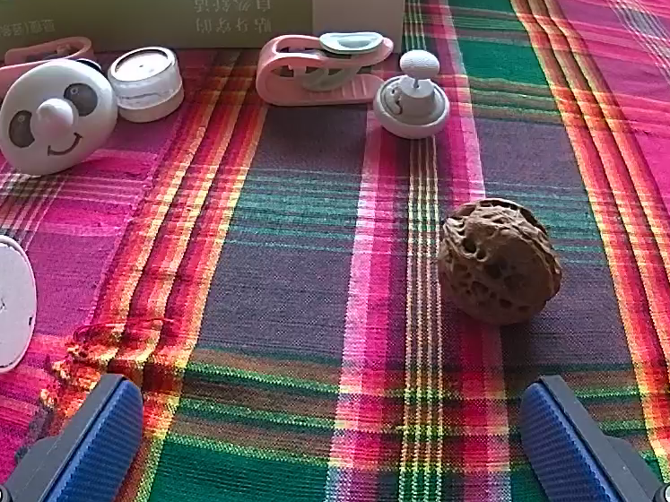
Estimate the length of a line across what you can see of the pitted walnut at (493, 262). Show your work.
True size ≈ 2.8 cm
Edges: (438, 272), (554, 252)
Size in the image = √((554 − 438)² + (272 − 252)²) = 118 px
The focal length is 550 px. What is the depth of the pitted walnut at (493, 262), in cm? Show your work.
Depth = focal length × true size / size in the image = 550 × 2.8 / 118 = 13.1 cm
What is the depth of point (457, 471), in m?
0.109
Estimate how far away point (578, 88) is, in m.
0.214
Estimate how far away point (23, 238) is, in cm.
15.7
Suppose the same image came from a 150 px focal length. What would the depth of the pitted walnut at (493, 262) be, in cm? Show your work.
Depth = focal length × true size / size in the image = 150 × 2.8 / 118 = 3.6 cm
